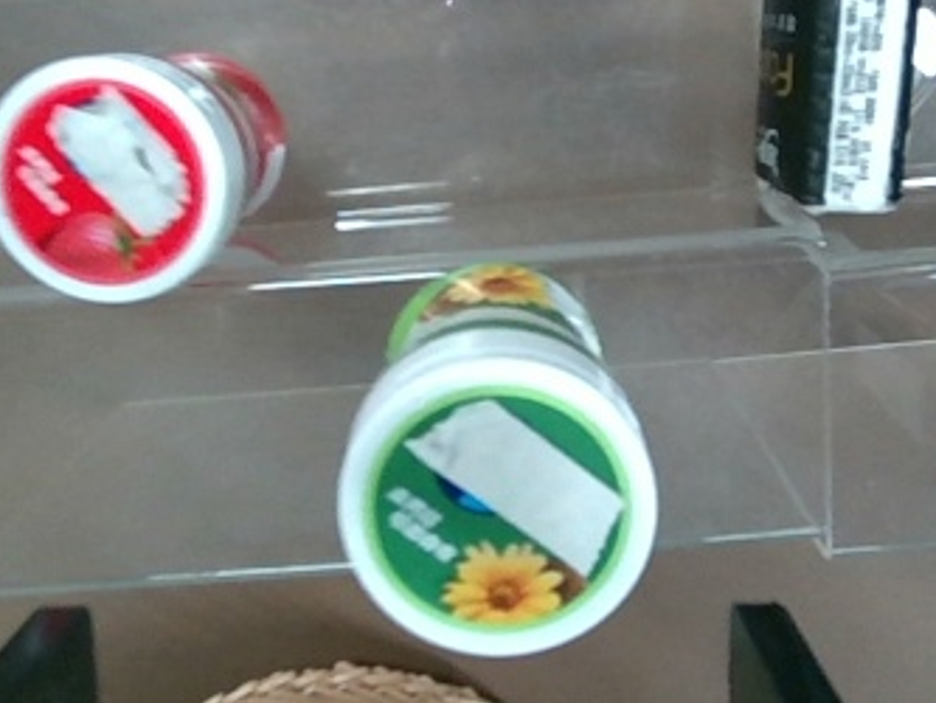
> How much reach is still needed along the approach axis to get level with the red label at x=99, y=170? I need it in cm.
Still 8.8 cm.
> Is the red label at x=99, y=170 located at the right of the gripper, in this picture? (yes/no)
No
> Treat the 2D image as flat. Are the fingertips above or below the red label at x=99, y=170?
The fingertips appear below the red label at x=99, y=170 in the 2D image.
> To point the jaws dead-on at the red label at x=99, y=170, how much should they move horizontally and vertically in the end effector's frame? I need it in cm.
The gripper should go 7.4 cm to the left and 5.8 cm up.
